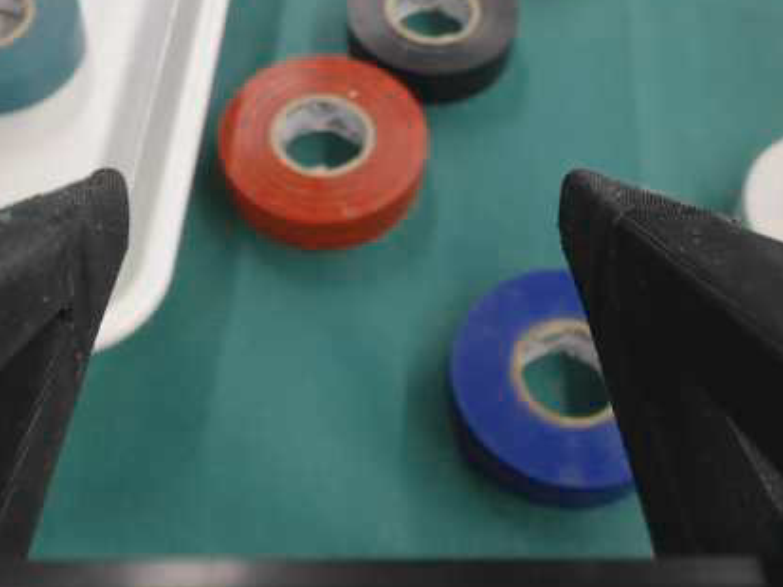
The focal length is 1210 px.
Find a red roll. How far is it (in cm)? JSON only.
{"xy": [319, 207], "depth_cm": 41.2}
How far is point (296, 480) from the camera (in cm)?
37.3
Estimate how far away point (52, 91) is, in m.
0.458
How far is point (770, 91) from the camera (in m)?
0.471
